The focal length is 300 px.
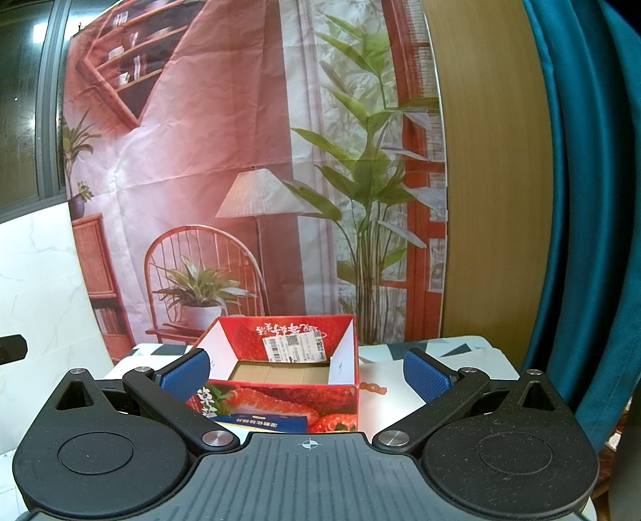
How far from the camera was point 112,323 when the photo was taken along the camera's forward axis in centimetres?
96.2

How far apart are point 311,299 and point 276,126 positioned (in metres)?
0.482

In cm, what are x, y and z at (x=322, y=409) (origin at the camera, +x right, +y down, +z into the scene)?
(2.3, 19.5, 42.3)

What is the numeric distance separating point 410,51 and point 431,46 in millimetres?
66

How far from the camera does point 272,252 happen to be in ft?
2.656

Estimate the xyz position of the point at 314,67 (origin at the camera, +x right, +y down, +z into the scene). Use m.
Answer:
(0.018, -0.542, 0.621)

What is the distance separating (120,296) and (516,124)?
130.2cm

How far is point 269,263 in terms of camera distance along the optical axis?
2.700 ft

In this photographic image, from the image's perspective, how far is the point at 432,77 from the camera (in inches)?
23.09

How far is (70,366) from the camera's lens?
3.334 feet

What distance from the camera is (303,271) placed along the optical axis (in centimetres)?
82.1

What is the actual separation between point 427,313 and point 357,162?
45.8 cm

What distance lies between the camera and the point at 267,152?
71.4 centimetres

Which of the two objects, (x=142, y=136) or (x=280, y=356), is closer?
(x=280, y=356)

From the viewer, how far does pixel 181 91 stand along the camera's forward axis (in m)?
0.669

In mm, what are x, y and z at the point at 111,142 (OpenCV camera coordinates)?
(-630, -444, 738)

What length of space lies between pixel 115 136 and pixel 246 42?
1.638 ft

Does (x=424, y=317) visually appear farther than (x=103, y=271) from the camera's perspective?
No

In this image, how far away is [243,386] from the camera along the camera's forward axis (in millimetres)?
427

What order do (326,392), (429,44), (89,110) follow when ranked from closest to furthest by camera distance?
(326,392) < (429,44) < (89,110)

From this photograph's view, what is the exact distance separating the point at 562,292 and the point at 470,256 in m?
0.271

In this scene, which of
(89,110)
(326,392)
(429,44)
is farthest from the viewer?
(89,110)

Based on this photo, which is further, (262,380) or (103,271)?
(103,271)
